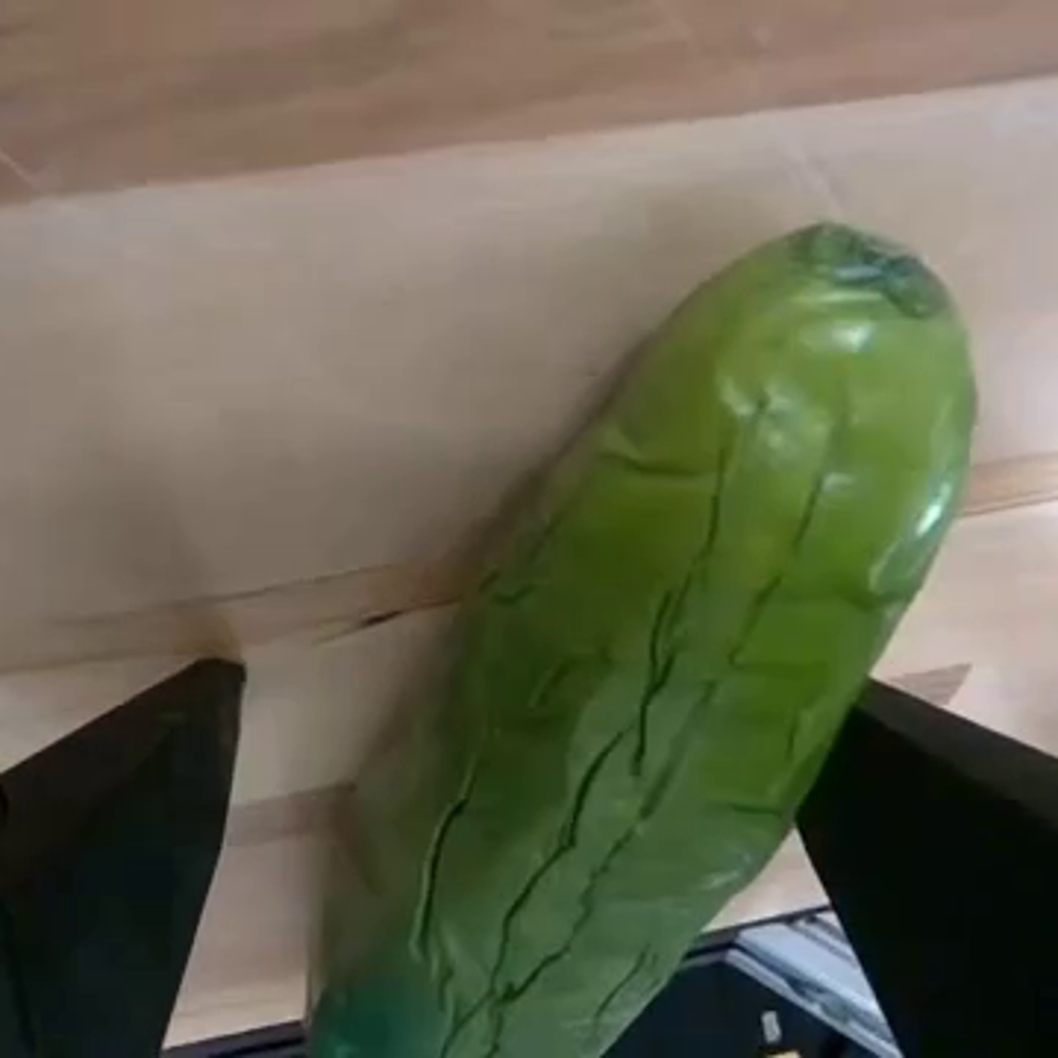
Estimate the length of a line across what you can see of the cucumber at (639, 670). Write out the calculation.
Physical size ≈ 3.5 cm
Opposite edges: (486, 577), (812, 776)
Apparent size = √((812 - 486)² + (776 - 577)²) = 382 px
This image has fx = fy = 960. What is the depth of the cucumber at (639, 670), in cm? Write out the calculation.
Depth = focal length × physical size / apparent size = 960 × 3.5 / 382 = 8.8 cm
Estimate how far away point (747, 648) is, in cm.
7.9
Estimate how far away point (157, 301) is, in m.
0.07
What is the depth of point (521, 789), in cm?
9.1
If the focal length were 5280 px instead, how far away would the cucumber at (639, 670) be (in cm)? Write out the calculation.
Depth = focal length × physical size / apparent size = 5280 × 3.5 / 382 = 48.4 cm
